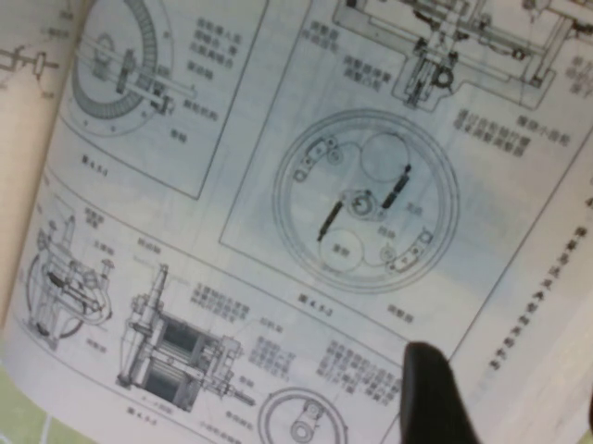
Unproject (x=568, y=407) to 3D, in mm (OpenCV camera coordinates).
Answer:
(76, 48, 158)

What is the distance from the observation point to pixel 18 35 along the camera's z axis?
0.166 meters

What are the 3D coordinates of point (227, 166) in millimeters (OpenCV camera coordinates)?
(-19, -19, 157)

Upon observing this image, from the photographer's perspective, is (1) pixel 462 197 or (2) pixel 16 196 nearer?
(1) pixel 462 197

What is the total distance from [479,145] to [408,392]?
75 millimetres

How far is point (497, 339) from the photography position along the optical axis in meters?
0.155

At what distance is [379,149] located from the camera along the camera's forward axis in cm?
14.9

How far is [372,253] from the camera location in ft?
0.513

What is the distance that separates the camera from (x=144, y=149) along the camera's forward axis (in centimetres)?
16.3

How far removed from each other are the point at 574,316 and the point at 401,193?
0.181 feet

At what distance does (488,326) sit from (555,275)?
0.022m

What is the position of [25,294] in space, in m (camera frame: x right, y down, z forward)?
(-0.094, 0.021, 0.198)

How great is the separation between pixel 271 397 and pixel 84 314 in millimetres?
67

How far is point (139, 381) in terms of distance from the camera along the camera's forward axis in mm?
185

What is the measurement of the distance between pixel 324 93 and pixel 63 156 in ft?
0.286

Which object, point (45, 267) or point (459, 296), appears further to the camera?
point (45, 267)

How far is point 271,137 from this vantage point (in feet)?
0.503

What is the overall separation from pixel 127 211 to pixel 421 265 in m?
0.088

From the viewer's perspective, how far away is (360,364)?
0.542 feet

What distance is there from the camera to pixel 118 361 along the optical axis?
18.5 centimetres
